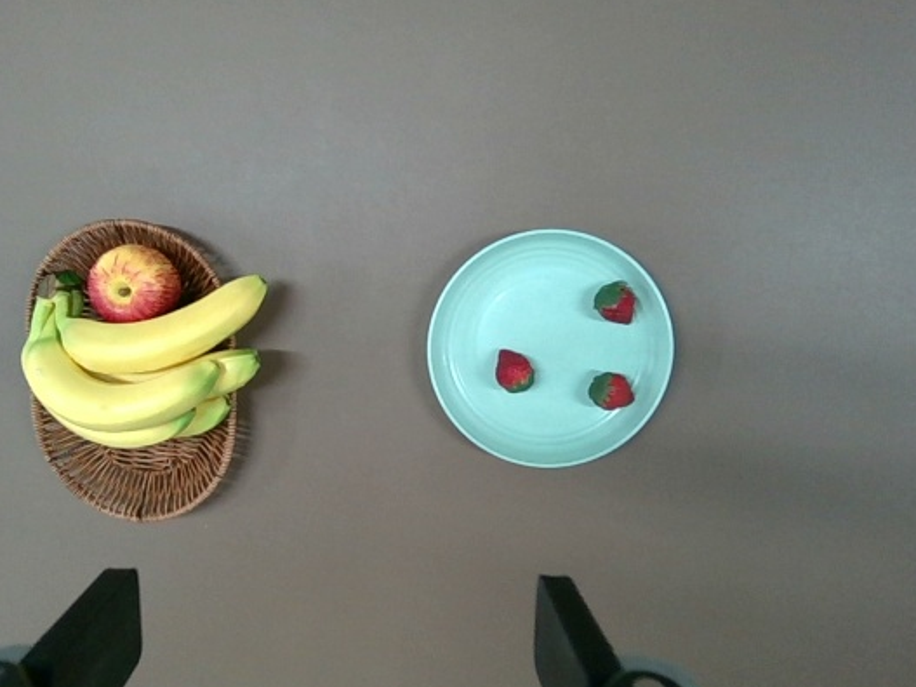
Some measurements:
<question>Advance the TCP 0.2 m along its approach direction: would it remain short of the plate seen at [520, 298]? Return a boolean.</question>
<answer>True</answer>
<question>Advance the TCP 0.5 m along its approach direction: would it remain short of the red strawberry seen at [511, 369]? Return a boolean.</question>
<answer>False</answer>
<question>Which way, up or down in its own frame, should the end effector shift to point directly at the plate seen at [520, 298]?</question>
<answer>Up</answer>
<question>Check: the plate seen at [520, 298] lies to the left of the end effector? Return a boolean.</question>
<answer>False</answer>
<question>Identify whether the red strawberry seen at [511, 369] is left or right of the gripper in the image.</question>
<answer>right</answer>
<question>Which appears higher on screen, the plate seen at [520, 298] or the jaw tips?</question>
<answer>The plate seen at [520, 298]</answer>
